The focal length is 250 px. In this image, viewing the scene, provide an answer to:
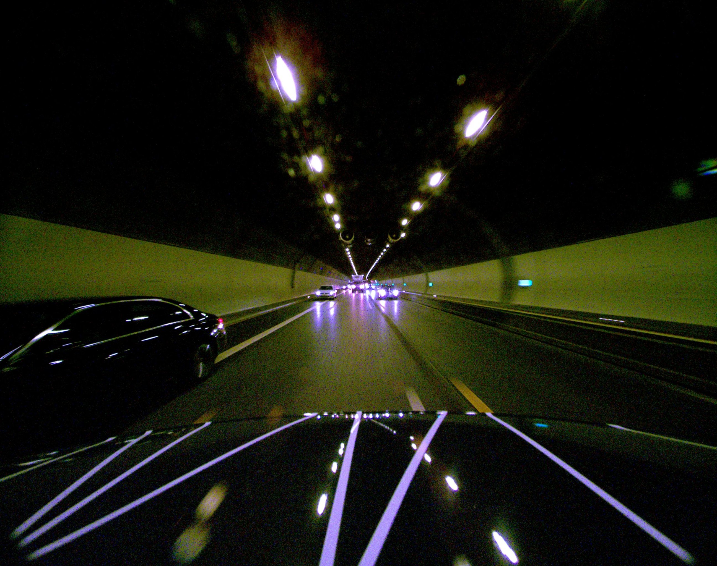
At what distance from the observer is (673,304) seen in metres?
7.74

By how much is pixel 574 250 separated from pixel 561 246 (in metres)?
0.68

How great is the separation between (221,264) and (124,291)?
17.2ft

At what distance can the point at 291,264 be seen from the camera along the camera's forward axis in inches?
958

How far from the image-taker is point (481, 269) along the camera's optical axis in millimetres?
20125

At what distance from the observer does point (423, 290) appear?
38058mm

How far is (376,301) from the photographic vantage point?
21.8 meters

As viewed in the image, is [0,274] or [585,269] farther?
[585,269]

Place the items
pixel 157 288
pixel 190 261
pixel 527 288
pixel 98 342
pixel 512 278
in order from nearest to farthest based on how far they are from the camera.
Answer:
1. pixel 98 342
2. pixel 157 288
3. pixel 190 261
4. pixel 527 288
5. pixel 512 278

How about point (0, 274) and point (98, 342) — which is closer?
point (98, 342)

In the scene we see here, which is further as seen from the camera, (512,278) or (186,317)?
(512,278)

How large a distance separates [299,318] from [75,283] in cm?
754

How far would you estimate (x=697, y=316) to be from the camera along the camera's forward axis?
23.4ft

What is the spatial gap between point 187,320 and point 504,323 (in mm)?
8001

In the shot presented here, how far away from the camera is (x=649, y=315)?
327 inches

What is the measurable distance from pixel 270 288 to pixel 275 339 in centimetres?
1293

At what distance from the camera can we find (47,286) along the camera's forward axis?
5.73 meters

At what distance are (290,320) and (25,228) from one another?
26.4ft

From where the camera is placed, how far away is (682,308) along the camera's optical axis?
752cm

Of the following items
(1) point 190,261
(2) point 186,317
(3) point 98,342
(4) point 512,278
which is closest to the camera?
(3) point 98,342

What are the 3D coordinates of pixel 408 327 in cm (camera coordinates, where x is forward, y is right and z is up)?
(915, 177, -152)

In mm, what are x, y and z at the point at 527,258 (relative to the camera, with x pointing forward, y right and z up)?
(14420, 9571, 1541)

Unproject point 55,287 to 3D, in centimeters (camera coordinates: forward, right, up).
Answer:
(588, -711, -3)
